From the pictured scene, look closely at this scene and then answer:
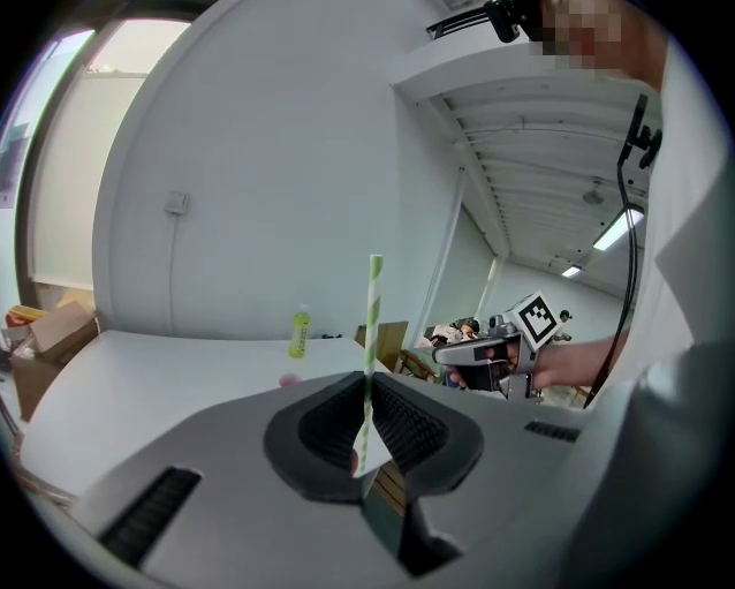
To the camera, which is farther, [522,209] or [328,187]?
[522,209]

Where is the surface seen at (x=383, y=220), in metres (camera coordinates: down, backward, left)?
(-0.457, -1.025, -0.096)

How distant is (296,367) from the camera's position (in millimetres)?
570

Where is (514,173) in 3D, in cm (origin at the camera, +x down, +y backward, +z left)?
(-135.5, -135.4, -164.4)

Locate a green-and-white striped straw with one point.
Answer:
(370, 332)

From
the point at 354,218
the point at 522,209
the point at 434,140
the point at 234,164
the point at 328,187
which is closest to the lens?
the point at 234,164

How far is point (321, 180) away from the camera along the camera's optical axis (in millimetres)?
704

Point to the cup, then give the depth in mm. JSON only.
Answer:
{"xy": [289, 378], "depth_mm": 428}

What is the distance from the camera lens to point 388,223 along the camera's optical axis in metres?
1.061

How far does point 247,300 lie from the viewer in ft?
2.157

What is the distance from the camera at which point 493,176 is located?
160.5 cm

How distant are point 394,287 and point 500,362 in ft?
3.609

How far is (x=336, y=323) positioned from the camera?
103.6 cm

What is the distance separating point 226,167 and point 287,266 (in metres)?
0.472

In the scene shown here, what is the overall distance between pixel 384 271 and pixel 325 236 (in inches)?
19.44

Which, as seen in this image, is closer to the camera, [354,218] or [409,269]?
[354,218]

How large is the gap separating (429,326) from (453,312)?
2.846 feet

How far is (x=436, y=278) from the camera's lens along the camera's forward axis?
1.662 meters

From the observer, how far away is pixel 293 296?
0.800 m
